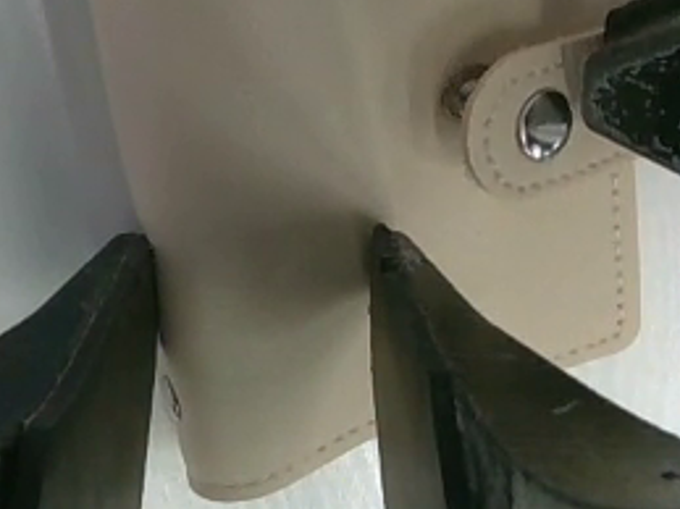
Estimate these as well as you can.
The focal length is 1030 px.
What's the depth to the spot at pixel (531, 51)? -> 13.9 cm.
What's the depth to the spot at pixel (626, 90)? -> 12.7 cm.
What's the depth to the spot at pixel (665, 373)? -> 20.4 cm.
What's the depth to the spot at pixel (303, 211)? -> 14.3 cm.
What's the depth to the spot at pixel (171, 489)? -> 17.1 cm.
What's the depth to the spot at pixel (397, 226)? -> 15.0 cm.
